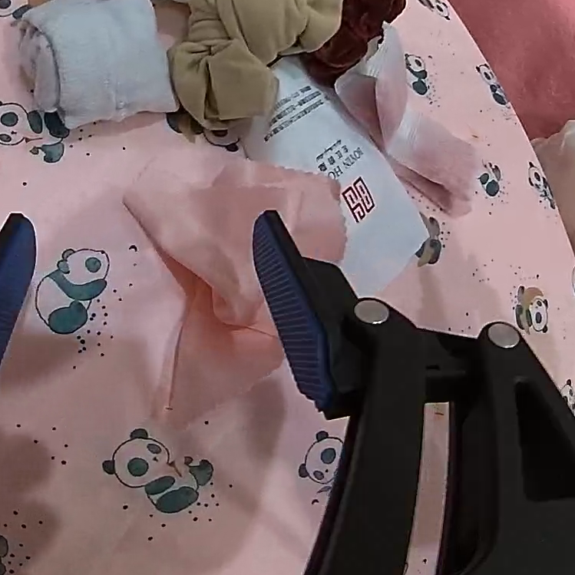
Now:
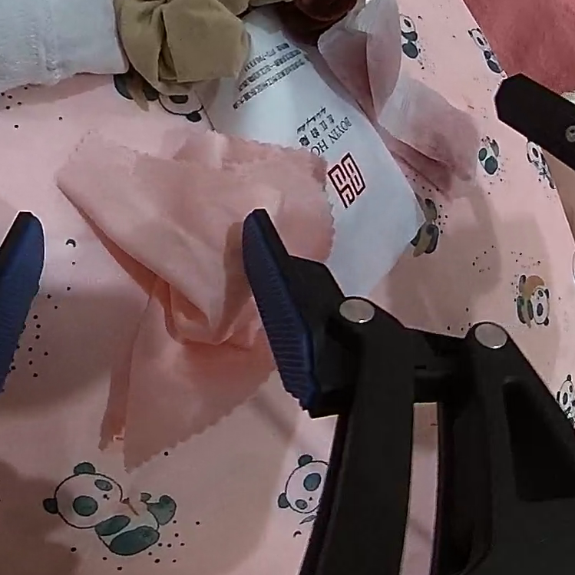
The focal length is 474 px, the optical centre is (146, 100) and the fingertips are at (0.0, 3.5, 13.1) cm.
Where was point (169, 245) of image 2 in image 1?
[208, 251]
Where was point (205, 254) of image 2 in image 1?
[237, 260]
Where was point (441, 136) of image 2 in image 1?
[443, 162]
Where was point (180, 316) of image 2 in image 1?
[217, 310]
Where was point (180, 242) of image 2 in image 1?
[217, 249]
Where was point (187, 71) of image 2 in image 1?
[227, 111]
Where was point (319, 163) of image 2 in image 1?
[335, 185]
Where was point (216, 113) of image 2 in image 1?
[250, 144]
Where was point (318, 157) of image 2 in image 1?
[333, 180]
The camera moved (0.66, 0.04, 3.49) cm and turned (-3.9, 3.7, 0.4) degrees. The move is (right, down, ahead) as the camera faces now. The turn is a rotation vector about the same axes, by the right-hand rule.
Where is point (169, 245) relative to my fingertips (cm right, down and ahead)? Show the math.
Same point in image 1: (208, 251)
Lens distortion: too large to triangulate
Estimated depth ≈ 12.5 cm
Right of the camera = (x − centre x) × depth / focal length = (169 − 146) × 12.5 / 474 = 0.6 cm
Down from the camera = (y − centre y) × depth / focal length = (245 − 100) × 12.5 / 474 = 3.8 cm
From the fingertips = (right, down, depth) − fingertips = (0.6, 3.8, 12.5) − (0.0, 3.5, 13.1) = (0.6, 0.3, -0.6) cm
Between the fingers? yes
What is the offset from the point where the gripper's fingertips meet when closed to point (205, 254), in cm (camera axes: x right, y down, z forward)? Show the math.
Same point in image 1: (237, 260)
Lens distortion: too large to triangulate
Estimated depth ≈ 12.2 cm
Right of the camera ≈ 1.6 cm
Down from the camera ≈ 4.1 cm
From the fingertips = (right, down, depth) − fingertips = (1.6, 4.1, 12.2) − (0.0, 3.5, 13.1) = (1.6, 0.6, -0.9) cm
Between the fingers? yes
